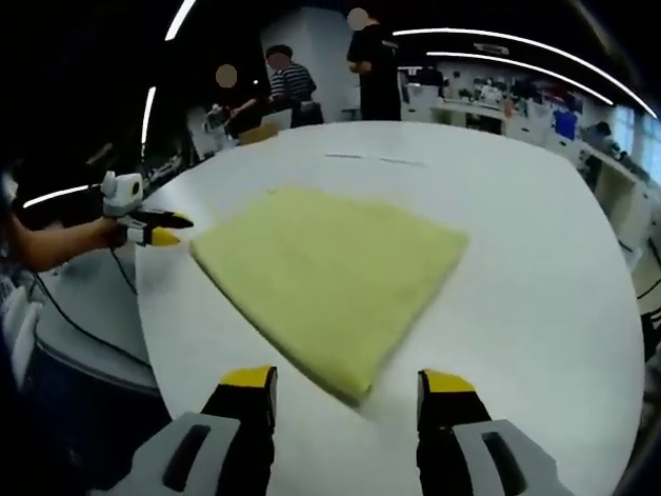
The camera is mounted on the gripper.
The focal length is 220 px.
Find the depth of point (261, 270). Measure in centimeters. About 25.6 cm
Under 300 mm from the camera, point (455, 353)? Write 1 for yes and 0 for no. 1
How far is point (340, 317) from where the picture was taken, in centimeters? About 18.4 cm
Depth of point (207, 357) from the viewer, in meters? About 0.174 m
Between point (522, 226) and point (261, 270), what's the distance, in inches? About 13.8 in
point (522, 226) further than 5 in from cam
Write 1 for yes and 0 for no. 1
